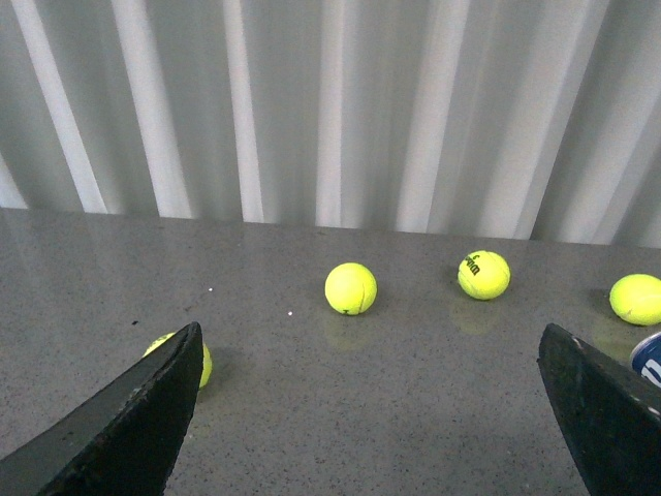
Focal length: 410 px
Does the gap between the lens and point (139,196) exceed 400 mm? Yes.
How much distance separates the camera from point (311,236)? 727 mm.
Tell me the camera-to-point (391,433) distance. 395 mm.
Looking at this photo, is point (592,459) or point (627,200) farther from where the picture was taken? Point (627,200).
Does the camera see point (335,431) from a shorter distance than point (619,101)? Yes.
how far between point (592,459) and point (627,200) 780 mm.
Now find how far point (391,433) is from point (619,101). 602 mm.
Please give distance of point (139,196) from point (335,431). 606 mm.
